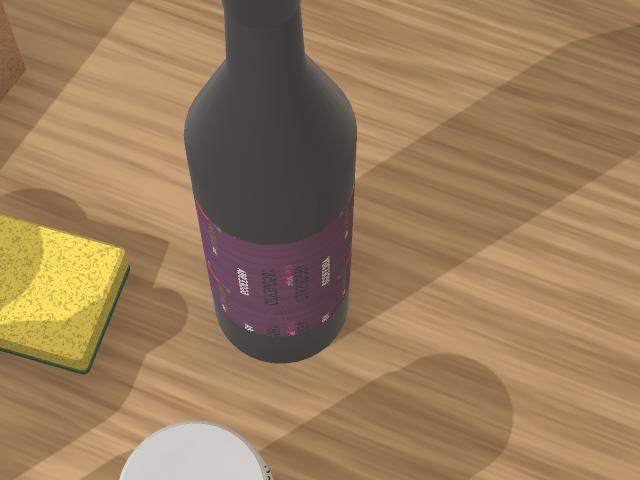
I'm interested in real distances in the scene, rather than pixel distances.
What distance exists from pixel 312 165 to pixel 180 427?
130 mm

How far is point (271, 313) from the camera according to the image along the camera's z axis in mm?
658

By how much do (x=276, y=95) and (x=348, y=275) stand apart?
184mm

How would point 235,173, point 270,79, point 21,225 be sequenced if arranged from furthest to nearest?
point 21,225
point 235,173
point 270,79

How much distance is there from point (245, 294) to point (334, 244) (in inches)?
2.27

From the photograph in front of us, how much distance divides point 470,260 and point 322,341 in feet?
0.335

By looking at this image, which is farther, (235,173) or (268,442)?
(268,442)

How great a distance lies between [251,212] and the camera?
0.560 metres

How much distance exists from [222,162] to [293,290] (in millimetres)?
108

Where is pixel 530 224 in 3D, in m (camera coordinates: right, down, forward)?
(0.123, -0.009, 0.760)

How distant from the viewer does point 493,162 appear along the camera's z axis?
0.778 metres

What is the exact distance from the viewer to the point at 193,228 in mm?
759

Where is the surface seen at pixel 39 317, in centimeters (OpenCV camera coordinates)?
(-15.2, 4.2, 70.6)

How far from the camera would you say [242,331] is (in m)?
0.694

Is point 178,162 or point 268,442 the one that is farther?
point 178,162

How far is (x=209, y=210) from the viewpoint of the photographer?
22.94 inches

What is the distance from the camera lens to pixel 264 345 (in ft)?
2.296

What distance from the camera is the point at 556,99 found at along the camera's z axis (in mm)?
797

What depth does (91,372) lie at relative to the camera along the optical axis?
2.361 ft

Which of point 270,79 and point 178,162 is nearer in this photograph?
point 270,79

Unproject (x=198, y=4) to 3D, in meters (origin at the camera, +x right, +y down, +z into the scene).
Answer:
(-0.077, -0.150, 0.829)

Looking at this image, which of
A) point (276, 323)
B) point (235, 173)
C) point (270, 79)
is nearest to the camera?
point (270, 79)
